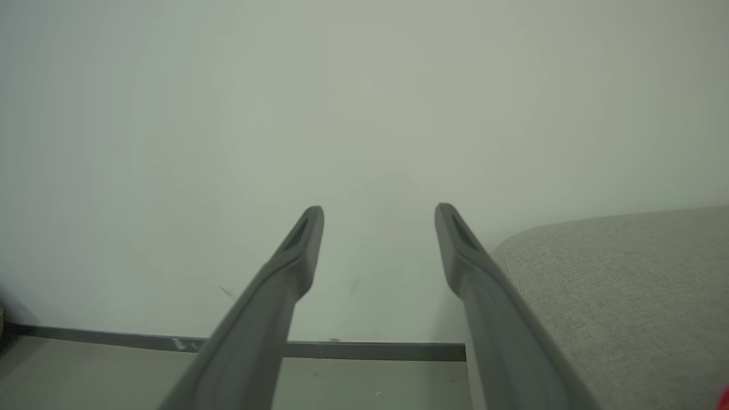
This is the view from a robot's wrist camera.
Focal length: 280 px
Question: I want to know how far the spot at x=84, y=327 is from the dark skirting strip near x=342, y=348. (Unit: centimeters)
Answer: roughly 68.6 cm

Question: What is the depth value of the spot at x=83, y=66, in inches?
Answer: roughly 14.2 in

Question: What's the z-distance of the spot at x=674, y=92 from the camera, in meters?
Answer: roughly 0.278 m

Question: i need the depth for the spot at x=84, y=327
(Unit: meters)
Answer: roughly 0.672 m

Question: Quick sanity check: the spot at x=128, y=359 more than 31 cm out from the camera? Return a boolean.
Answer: true

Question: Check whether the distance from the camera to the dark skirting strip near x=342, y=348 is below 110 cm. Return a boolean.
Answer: true

